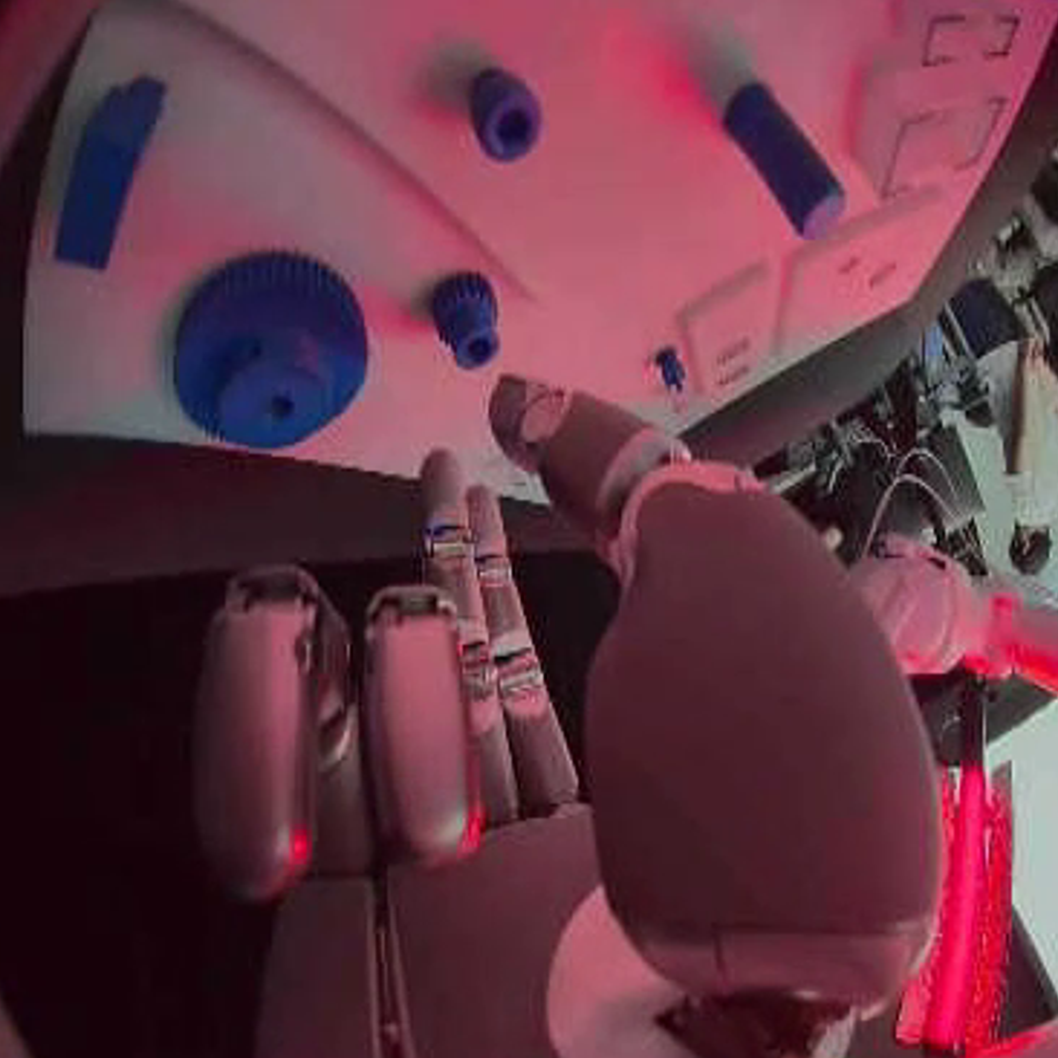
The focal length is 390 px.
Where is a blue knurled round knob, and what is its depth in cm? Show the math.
Position in the image: (463, 304)
Edges: (462, 276), (468, 368)
Size in the image = √((468 − 462)² + (368 − 276)²) = 92 px
Real size ≈ 2.6 cm
Distance from the camera = focal length × real size ÷ size in the image = 390 × 2.6 ÷ 92 = 11.0 cm
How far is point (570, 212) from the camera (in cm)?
9.9
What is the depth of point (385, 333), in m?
0.116
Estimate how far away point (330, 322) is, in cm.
8.7
